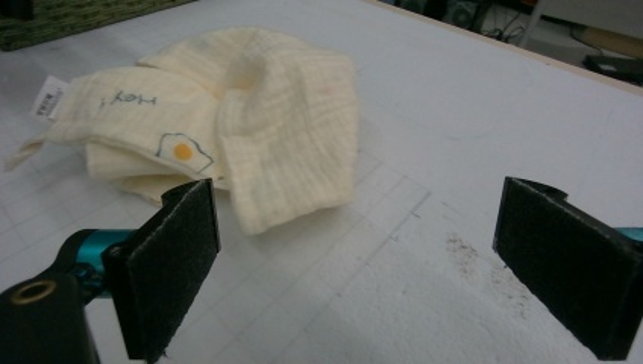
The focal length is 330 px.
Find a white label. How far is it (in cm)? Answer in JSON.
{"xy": [50, 94], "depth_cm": 20.6}
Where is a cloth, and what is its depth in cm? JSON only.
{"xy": [226, 129], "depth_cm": 18.9}
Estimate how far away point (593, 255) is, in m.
0.07
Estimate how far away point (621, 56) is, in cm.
183.1
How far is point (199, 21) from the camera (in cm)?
39.2
